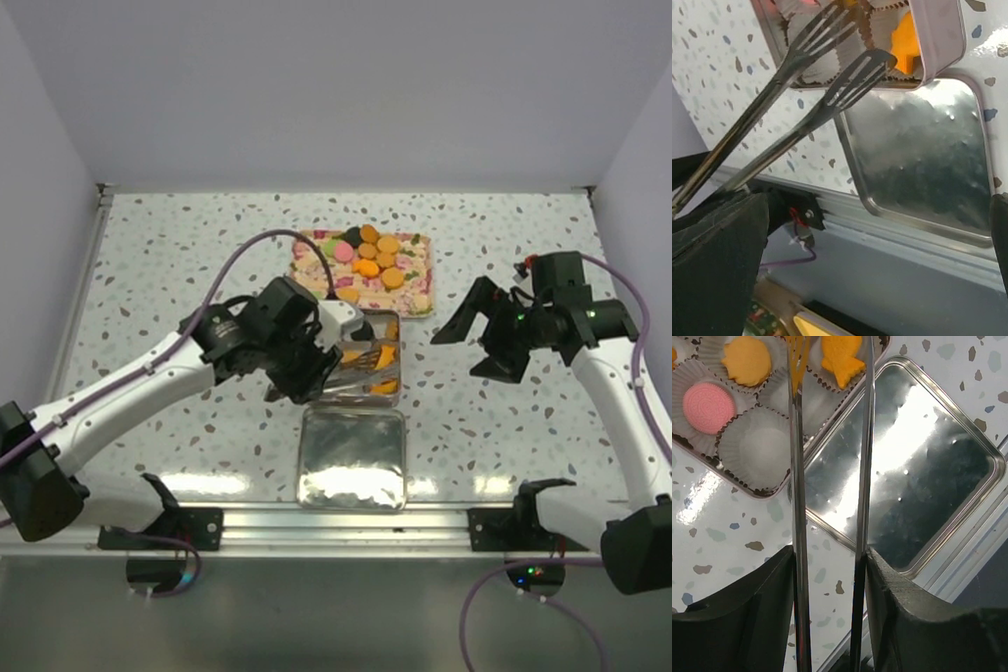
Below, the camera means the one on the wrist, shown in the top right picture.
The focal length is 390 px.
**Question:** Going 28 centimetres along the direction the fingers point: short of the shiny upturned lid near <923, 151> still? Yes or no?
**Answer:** no

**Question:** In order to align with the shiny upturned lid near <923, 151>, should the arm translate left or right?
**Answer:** right

